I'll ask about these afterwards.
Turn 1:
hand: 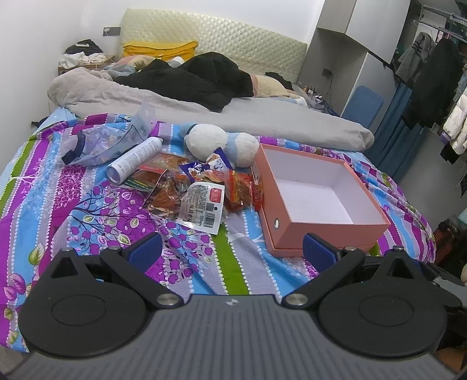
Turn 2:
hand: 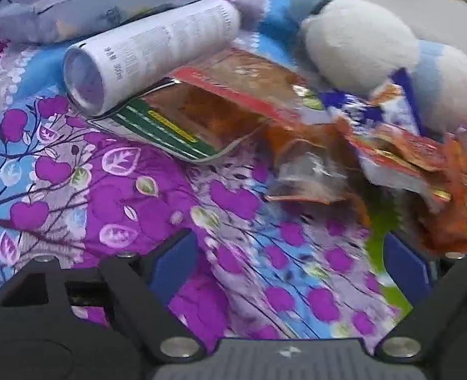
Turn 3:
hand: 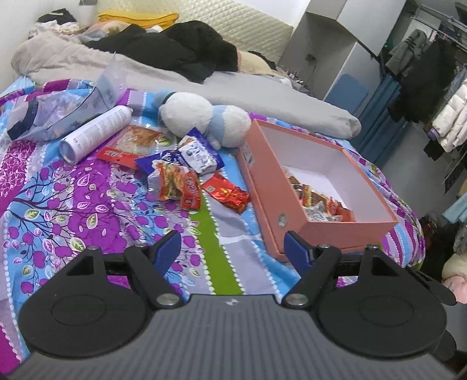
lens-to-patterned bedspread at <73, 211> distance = 27.3 centimetres
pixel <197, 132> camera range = 48.5 centimetres
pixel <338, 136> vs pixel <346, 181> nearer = pixel <346, 181>
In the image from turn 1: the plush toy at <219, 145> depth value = 64.8 centimetres
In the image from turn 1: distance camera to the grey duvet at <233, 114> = 92.1 centimetres
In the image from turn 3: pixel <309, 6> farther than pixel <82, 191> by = 124.4 centimetres
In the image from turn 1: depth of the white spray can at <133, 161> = 54.5 centimetres
